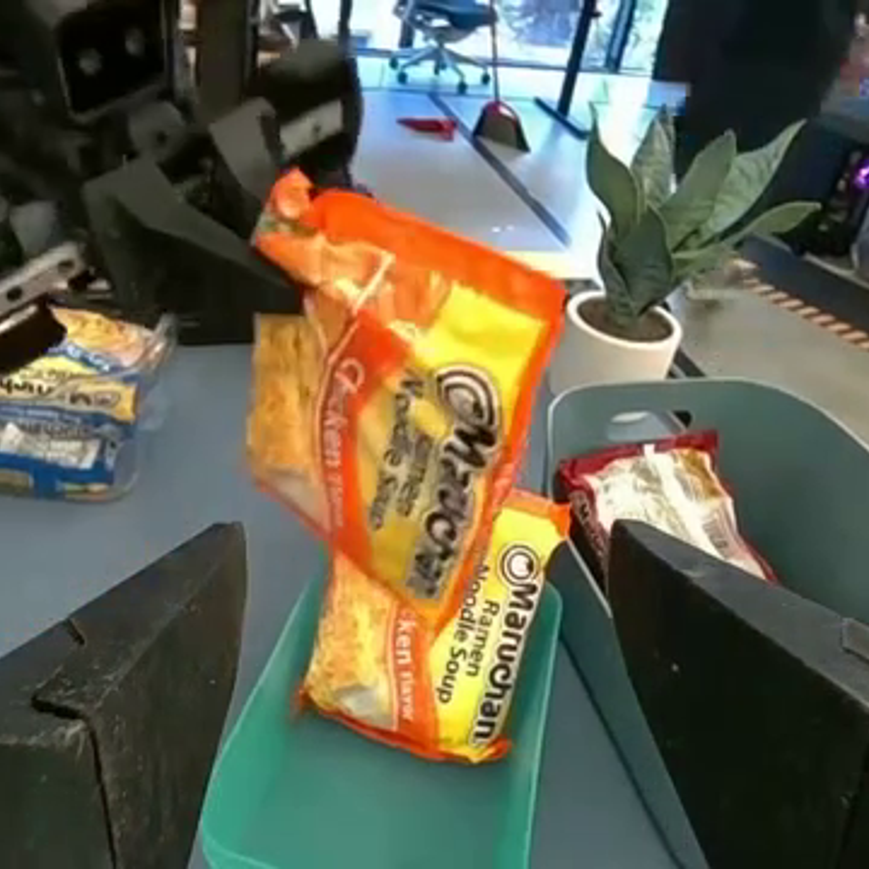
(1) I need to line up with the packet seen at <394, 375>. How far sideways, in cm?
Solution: Left: 0.3 cm
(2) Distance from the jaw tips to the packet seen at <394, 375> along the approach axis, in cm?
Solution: 13.2 cm
